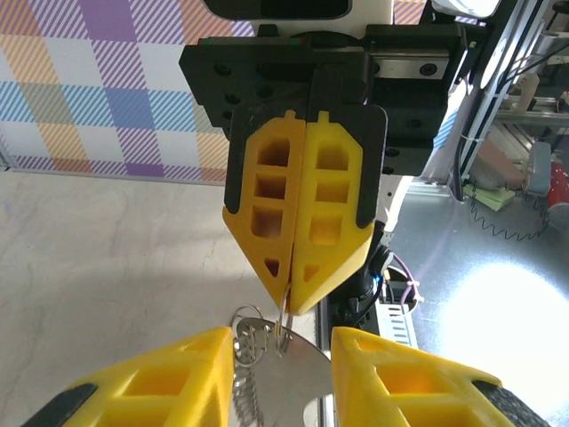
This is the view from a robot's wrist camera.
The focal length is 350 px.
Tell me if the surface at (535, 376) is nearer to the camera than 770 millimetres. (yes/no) yes
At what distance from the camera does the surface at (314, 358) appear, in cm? Maybe 12.1 centimetres.
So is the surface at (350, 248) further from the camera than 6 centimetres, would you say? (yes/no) yes
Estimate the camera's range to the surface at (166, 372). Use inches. Somewhere near 2.8 inches.
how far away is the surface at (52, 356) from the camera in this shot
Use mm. Depth: 446 millimetres.
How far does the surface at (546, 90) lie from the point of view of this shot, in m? It's roughly 1.066 metres from the lens.
